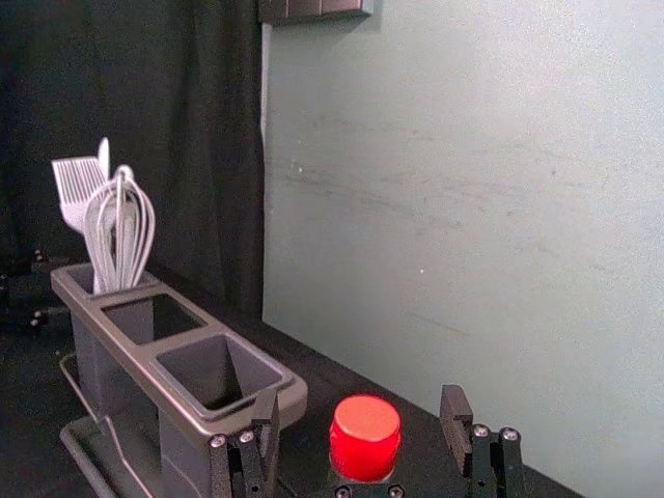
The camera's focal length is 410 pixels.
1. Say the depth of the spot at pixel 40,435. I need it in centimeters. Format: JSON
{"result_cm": 36.4}
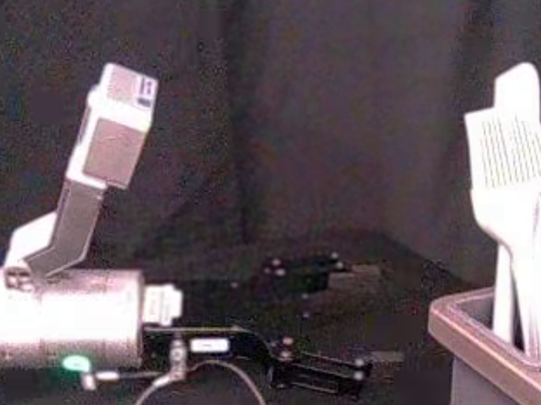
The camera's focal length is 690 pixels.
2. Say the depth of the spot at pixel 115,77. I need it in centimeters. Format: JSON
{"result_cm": 31.9}
